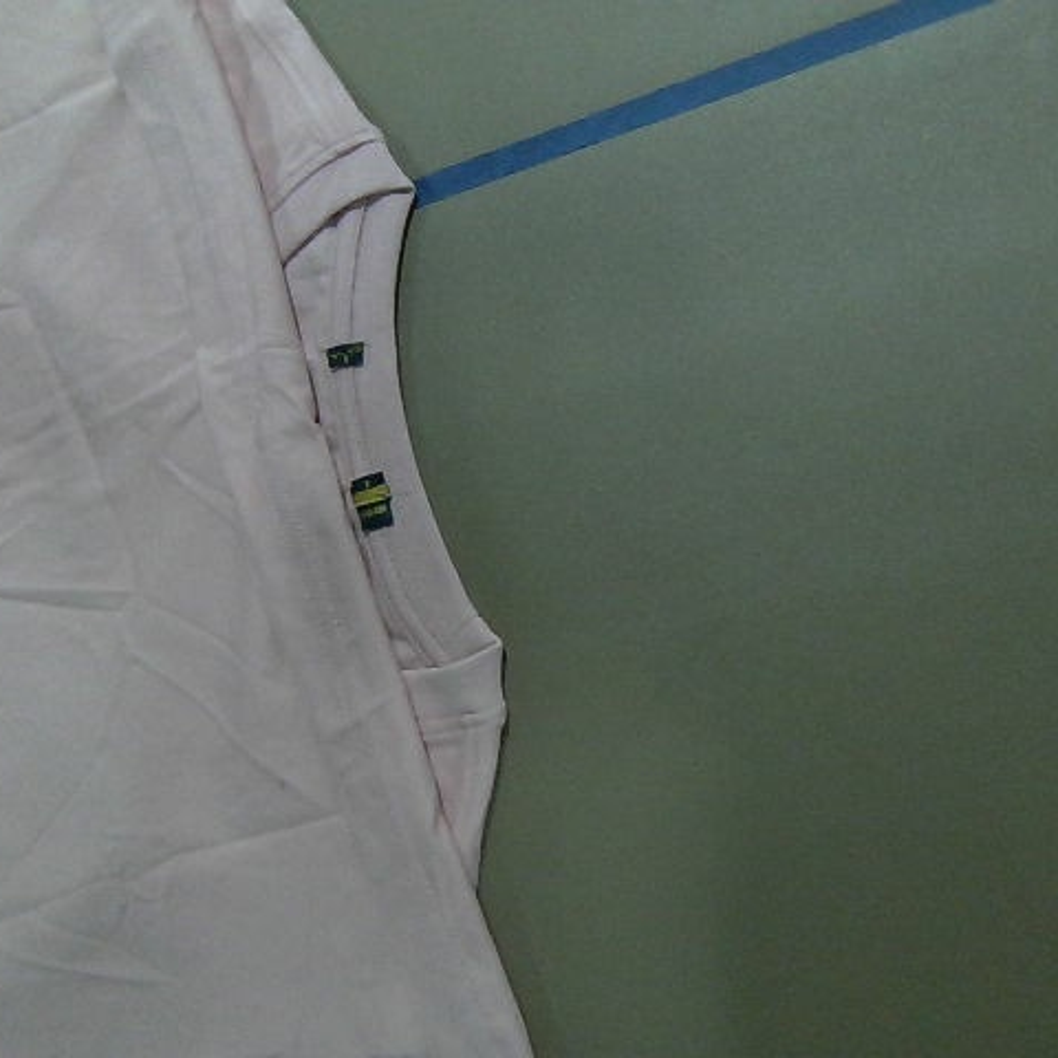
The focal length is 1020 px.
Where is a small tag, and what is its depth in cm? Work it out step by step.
Pixel: (369, 490)
Opposite edges: (365, 476), (382, 528)
Span in the image = √((382 - 365)² + (528 - 476)²) = 55 px
Physical span ≈ 1.8 cm
Depth = focal length × physical span / span in the image = 1020 × 1.8 / 55 = 33.4 cm
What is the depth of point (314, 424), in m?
0.333
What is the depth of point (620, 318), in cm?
31.8
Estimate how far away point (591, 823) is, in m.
0.308
